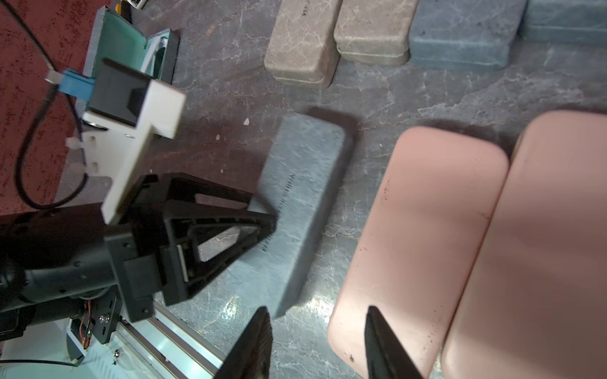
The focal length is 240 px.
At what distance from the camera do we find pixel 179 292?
0.172 metres

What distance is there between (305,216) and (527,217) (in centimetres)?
14.0

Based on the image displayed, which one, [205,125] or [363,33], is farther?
[205,125]

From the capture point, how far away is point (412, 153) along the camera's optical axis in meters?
0.164

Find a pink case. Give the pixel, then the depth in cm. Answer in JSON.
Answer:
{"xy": [416, 234], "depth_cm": 15.6}

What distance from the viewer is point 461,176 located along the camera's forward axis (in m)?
0.147

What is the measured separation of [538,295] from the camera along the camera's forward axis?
0.123 meters

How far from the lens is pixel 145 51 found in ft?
1.351

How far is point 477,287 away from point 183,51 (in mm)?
456

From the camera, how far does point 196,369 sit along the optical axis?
27.9 centimetres

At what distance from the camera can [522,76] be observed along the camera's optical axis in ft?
0.529

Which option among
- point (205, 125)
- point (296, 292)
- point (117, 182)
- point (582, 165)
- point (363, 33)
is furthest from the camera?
point (205, 125)

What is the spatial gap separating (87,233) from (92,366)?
1.134ft

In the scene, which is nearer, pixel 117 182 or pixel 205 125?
pixel 117 182

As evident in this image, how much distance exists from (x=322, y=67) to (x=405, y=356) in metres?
0.209

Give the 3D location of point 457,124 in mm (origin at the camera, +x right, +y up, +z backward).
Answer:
(118, 47, -179)

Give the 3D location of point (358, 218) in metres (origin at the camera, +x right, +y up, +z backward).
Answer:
(0.048, -0.023, -0.209)

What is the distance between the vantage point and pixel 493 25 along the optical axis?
14.5 centimetres
